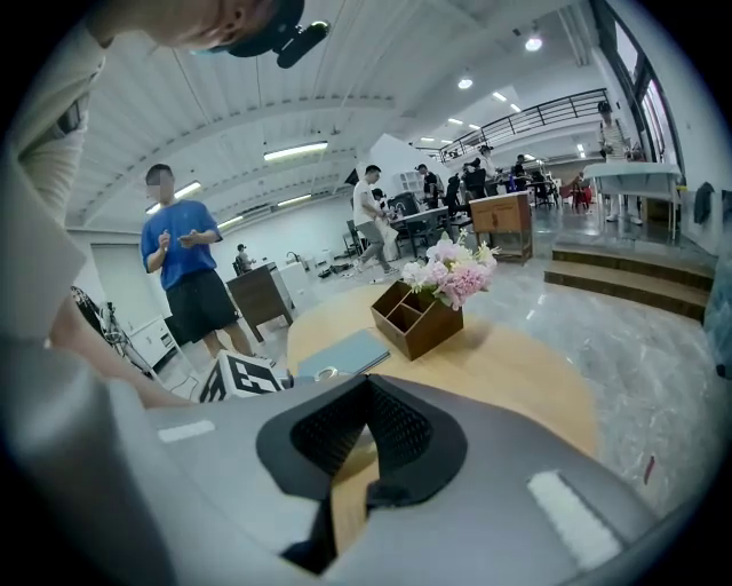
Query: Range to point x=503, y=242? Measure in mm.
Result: 1700 mm
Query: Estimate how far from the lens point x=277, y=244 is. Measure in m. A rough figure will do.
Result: 4.72 m
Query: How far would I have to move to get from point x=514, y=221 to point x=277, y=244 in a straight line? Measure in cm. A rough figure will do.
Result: 540 cm
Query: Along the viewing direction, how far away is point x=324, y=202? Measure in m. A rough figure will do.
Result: 4.92 m
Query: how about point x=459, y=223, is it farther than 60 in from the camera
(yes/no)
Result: yes
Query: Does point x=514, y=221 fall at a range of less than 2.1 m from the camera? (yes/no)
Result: yes
